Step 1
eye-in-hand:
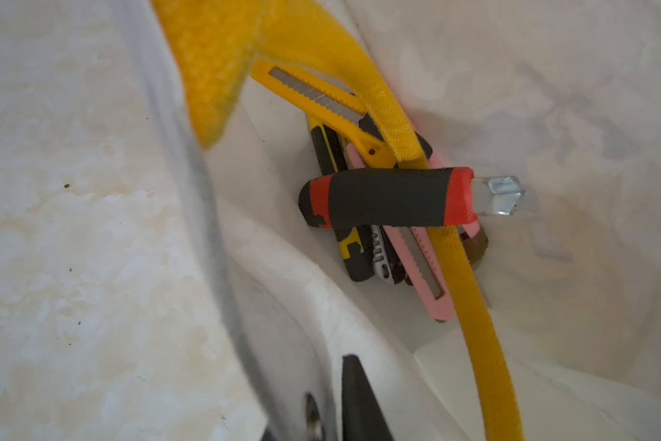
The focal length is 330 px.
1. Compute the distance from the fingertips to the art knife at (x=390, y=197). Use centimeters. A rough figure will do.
8 centimeters
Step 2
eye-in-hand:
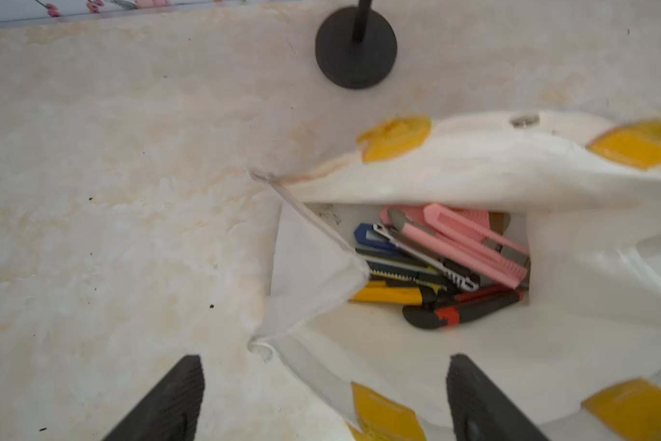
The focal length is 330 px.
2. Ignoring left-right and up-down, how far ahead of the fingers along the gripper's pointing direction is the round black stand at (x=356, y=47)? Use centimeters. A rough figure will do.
40 centimeters
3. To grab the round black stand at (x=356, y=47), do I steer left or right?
right
